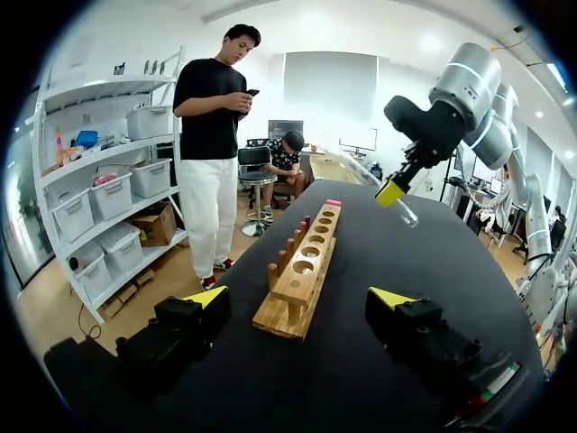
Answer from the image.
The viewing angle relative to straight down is 65°.
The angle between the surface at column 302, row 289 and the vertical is 87°.
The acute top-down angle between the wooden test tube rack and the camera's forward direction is 21°.
